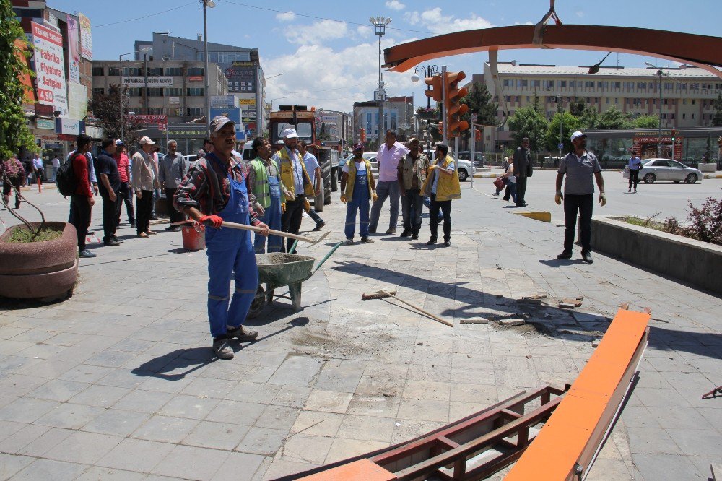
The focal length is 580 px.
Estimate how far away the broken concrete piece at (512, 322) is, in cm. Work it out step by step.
Opposite edges: (498, 322), (526, 322)
Real size ~ 27.7 cm
Size in pixels = 526 - 498 = 28 px
Depth = focal length * real size / size in pixels = 580 * 27.7 / 28 = 573.8 cm
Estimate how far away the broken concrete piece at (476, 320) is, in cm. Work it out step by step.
Opposite edges: (459, 320), (489, 320)
Real size ~ 30.3 cm
Size in pixels = 489 - 459 = 30 px
Depth = focal length * real size / size in pixels = 580 * 30.3 / 30 = 585.8 cm
